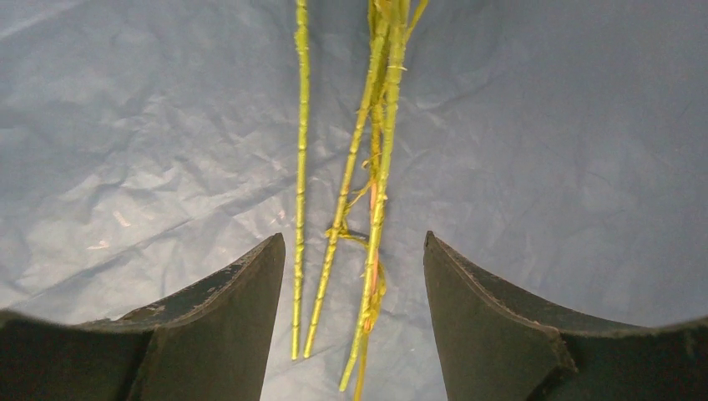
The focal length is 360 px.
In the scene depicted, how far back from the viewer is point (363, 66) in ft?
0.69

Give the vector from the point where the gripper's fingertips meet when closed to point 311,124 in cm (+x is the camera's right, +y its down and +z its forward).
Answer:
(-2.6, -6.3, 6.9)

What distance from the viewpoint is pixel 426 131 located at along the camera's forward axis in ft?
0.74

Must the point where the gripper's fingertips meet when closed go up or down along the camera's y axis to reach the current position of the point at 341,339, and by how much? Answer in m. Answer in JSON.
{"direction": "down", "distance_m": 0.086}

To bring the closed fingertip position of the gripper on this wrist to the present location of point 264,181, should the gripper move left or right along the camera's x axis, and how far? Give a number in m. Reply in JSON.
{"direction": "left", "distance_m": 0.056}

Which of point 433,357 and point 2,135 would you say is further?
point 433,357

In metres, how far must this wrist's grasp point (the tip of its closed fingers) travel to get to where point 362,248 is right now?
0.10

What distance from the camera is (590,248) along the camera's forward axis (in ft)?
0.86

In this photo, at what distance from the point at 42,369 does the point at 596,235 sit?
0.991 ft

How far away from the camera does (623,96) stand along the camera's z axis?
23.0 centimetres

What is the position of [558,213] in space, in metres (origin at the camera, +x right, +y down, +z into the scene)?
(0.141, 0.009, 0.250)

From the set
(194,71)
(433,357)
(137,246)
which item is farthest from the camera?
(433,357)

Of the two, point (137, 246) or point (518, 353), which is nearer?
point (518, 353)

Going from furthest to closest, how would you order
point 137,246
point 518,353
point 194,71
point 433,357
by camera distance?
point 433,357, point 137,246, point 194,71, point 518,353

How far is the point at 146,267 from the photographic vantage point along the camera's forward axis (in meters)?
0.23

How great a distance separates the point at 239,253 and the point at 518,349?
20.4cm

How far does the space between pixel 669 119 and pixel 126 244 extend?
36.5cm

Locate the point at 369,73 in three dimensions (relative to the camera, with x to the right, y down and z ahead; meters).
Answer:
(0.007, -0.073, 0.207)

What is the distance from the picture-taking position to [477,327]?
0.09m

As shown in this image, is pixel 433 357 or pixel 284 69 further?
pixel 433 357

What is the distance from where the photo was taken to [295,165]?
224 millimetres

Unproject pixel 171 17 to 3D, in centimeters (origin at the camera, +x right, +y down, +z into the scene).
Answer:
(-10.1, -10.0, 19.5)

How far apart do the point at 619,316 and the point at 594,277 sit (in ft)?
0.15

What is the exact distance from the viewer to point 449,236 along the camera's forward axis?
0.25 metres

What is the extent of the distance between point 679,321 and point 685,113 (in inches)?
6.65

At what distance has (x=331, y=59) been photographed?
0.21 m
